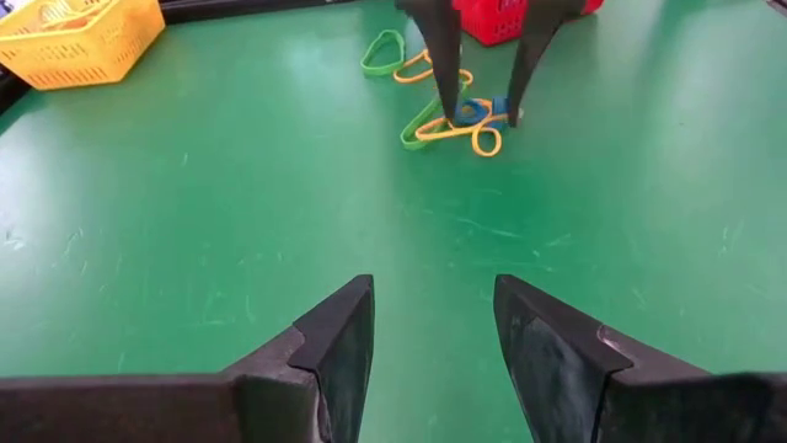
1. How do I reposition the tool tip sideways and up or down so it's aimed at the yellow basket located at (58, 57)? Measure in cm. Number only. Use signs: + is left and up.
[+32.3, +7.7]
2. left/right + up/down from the gripper's centerline to the red basket located at (493, 30)
Measure in cm. Number only. Positive means left and up.
[-7.3, +9.7]
3. Along the gripper's axis, how far is the red basket located at (493, 30) ahead of the jaws? Measure in cm. Number only.
28.5
4. gripper pushed 10 cm where it points... still short of the yellow basket located at (58, 57)?
yes
